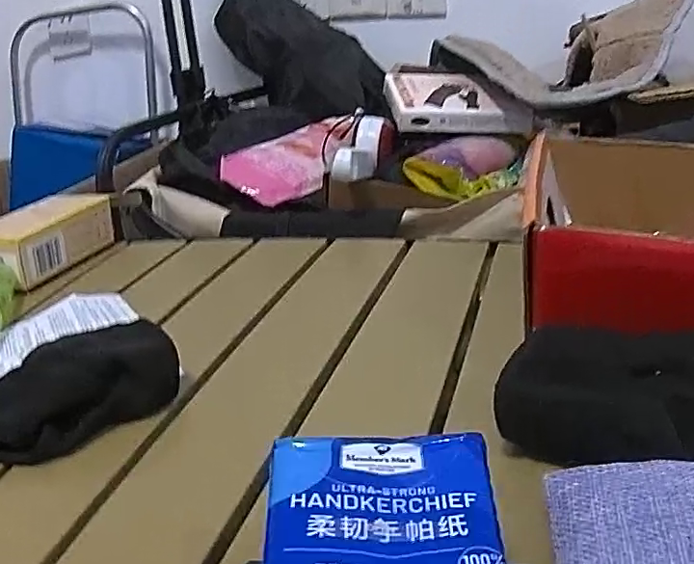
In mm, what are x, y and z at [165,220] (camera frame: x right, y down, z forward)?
(-177, -63, 690)

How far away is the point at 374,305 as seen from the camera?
0.412 meters

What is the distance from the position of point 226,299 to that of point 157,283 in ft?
0.228

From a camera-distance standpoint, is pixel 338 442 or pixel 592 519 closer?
pixel 338 442

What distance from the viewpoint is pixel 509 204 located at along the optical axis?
0.539m

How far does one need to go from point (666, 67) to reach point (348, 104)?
404mm

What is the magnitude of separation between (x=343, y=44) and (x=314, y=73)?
0.065m

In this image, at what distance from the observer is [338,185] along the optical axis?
616mm

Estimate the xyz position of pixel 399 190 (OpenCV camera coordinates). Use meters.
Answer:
(0.043, -0.077, 0.597)

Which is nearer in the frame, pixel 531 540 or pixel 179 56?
pixel 531 540

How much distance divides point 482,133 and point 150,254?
0.327 meters

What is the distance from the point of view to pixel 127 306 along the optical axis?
0.448m

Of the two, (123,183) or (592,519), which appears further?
(123,183)

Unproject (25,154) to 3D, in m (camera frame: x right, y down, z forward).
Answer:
(-0.529, -0.226, 1.099)

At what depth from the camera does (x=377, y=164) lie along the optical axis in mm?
628

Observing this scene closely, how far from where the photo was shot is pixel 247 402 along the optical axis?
32.0 centimetres

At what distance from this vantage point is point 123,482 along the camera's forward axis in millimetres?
269

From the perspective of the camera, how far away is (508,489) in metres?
0.245

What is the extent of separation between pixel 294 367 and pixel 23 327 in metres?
0.202

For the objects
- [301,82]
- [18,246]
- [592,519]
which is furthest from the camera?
[301,82]

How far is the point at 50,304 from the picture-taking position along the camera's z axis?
476 millimetres

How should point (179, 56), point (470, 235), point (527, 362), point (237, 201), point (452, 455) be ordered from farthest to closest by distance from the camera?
point (179, 56)
point (237, 201)
point (470, 235)
point (527, 362)
point (452, 455)
